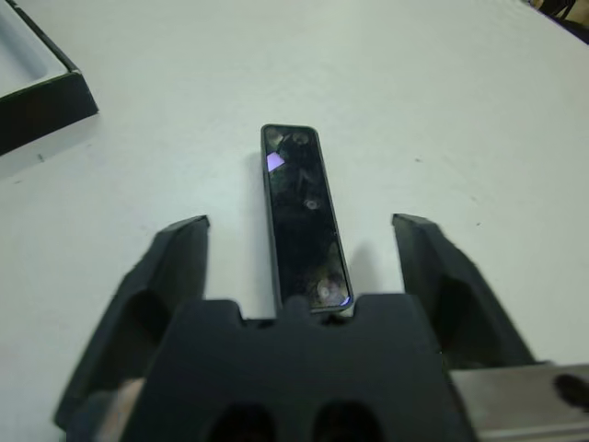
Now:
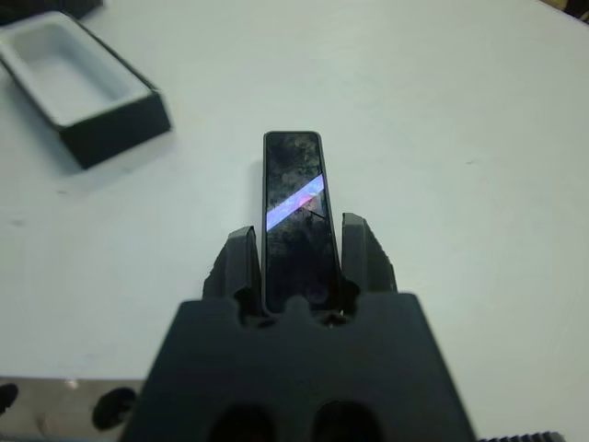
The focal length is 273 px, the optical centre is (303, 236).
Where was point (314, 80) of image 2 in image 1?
[262, 66]
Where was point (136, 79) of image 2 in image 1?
[54, 58]
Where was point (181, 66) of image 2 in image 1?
[116, 42]
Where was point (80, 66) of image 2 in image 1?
[4, 42]
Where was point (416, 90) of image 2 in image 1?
[367, 84]
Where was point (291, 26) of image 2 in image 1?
[244, 4]
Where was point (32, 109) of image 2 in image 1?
out of view
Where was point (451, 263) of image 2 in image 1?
[379, 263]
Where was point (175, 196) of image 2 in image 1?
[94, 187]
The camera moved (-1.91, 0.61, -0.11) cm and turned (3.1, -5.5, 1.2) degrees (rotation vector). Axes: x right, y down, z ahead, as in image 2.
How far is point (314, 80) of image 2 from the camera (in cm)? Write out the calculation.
In image 1: (262, 66)
Lens distortion: small
Without the rotation = (262, 66) rotated by (-3.1, 5.5, -1.2) degrees = (286, 88)
Shift in x = 286 − 314 = -28 px
Pixels from centre = 286 − 303 = -17 px
Depth = (focal length × move right − pixels from centre × move ahead) / shift = (273 × (-1.91) − (-17) × (-0.11)) / (-28) = (-521.43 − 1.87) / (-28) = -523.3 / (-28) = 18.7 cm
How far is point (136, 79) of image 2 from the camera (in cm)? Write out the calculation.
In image 1: (54, 58)
Lens distortion: too large to triangulate
Estimated depth ≈ 13.4 cm
